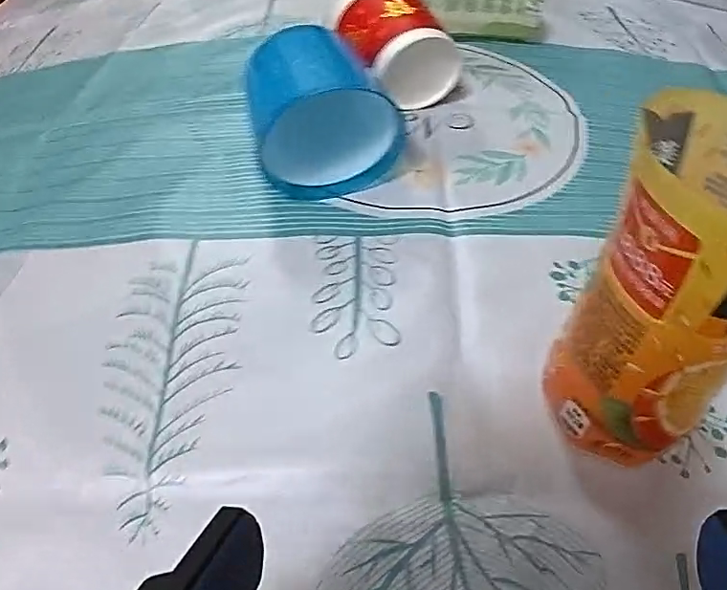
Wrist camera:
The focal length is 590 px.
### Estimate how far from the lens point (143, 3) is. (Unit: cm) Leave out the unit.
50.4

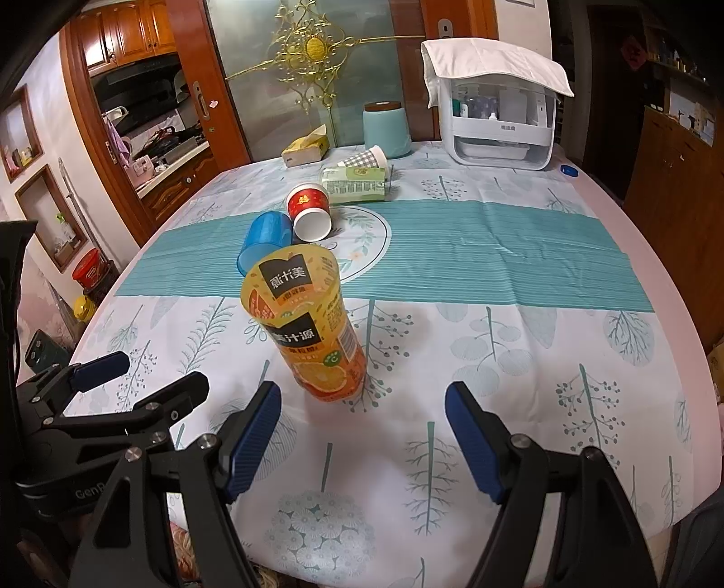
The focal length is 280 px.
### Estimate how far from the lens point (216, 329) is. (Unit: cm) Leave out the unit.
31.4

